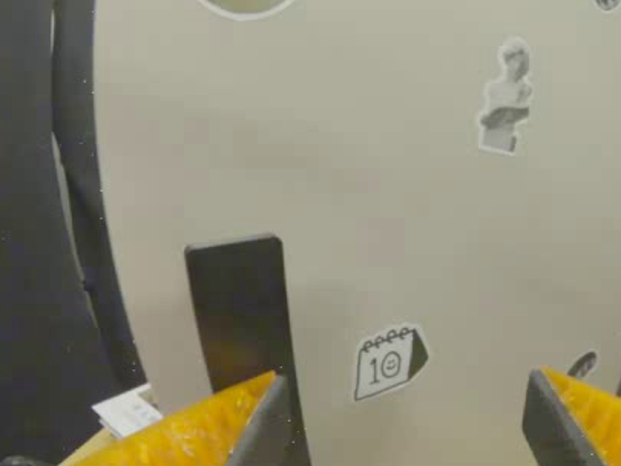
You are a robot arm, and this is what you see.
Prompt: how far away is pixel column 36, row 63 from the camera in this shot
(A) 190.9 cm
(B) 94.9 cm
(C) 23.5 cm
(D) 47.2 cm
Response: B

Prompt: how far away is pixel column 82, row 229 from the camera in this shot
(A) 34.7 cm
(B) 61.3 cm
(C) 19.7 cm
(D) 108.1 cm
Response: D

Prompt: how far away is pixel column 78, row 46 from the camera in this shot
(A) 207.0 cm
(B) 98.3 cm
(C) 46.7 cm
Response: B

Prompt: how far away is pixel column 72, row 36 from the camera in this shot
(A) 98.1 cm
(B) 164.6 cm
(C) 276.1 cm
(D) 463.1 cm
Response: A

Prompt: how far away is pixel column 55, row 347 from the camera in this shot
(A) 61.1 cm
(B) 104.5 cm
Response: B

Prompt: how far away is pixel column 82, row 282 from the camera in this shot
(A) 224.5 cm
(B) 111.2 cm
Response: B

